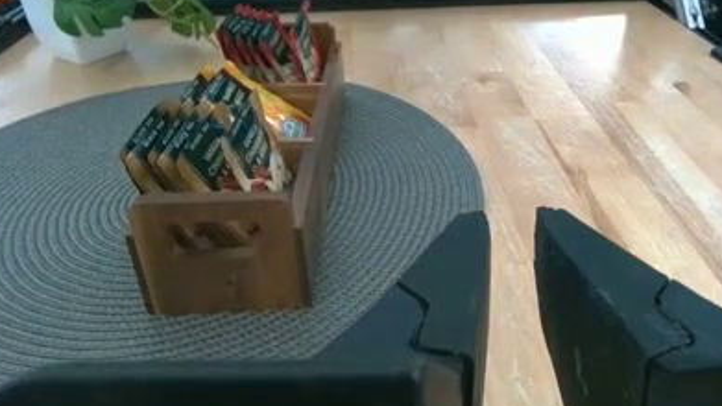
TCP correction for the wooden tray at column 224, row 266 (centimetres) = left by 11.6 / down by 10.4
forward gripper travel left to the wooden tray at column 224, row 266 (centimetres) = 14.1
